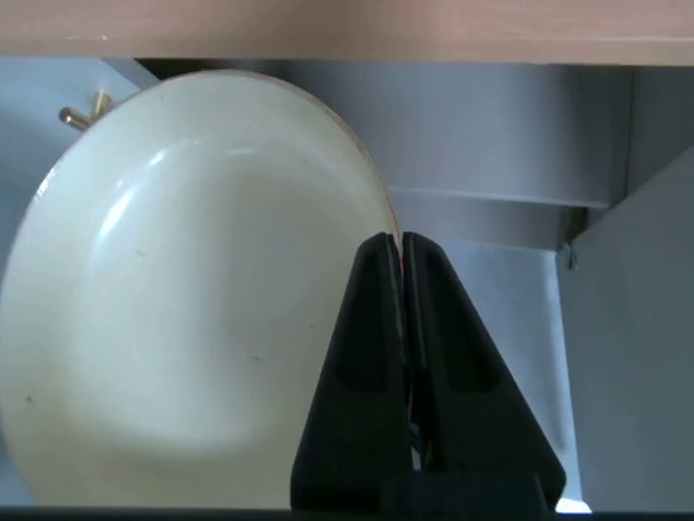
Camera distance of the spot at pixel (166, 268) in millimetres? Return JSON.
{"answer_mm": 162}
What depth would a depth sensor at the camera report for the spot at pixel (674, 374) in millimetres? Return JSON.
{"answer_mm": 338}
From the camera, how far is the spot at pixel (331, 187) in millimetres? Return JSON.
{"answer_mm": 144}
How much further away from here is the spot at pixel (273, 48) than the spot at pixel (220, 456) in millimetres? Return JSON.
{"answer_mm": 33}
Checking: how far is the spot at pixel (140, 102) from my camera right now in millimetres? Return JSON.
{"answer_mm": 149}
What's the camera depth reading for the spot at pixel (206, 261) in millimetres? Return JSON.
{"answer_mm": 160}
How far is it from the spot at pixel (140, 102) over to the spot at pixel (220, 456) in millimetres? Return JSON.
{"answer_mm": 112}
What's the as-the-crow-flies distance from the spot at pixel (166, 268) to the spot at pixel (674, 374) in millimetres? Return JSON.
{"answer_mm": 358}
